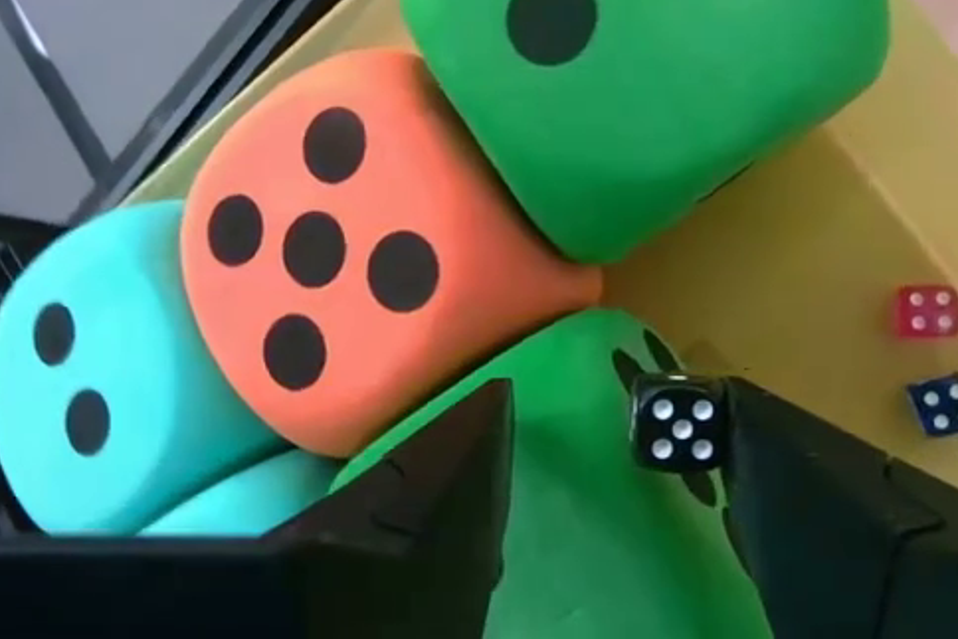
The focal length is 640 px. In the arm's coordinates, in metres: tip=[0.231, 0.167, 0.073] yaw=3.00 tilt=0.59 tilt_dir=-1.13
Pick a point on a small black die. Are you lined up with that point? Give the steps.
Small black die: pixel (679, 424)
Where the gripper would land: (625, 399)
Gap right in the image ≈ 0.012 m
Gap up in the image ≈ -0.003 m
Image right, in the arm's axes = (cos(yaw), sin(yaw)) = (cos(3.00), sin(3.00)) = (-0.990, 0.141)
Image up, in the arm's axes = (-sin(yaw), cos(yaw)) = (-0.141, -0.990)
Move = gap right × image right + gap up × image up = 0.012 × (-0.990, 0.141) + (-0.003) × (-0.141, -0.990) = (-0.011, 0.005) m
New position = tip + move = (0.231, 0.167) + (-0.011, 0.005) = (0.220, 0.172) m
Distance to move = √((-0.011)² + 0.005²) = 0.012 m
Lined up (within 0.02 m)? 0.012 < 0.02, so yes
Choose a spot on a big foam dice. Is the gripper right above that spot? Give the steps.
Big foam dice: pixel (349, 252)
Where the gripper would land: (625, 399)
Gap right in the image ≈ -0.058 m
Gap up in the image ≈ 0.030 m
Image right, in the arm's axes = (cos(yaw), sin(yaw)) = (cos(3.00), sin(3.00)) = (-0.990, 0.141)
Image up, in the arm's axes = (-sin(yaw), cos(yaw)) = (-0.141, -0.990)
Move = gap right × image right + gap up × image up = -0.058 × (-0.990, 0.141) + 0.030 × (-0.141, -0.990) = (0.053, -0.038) m
New position = tip + move = (0.231, 0.167) + (0.053, -0.038) = (0.284, 0.129) m
Distance to move = √(0.053² + (-0.038)²) = 0.065 m
Lined up (within 0.02 m)? 0.065 ≥ 0.02, so no
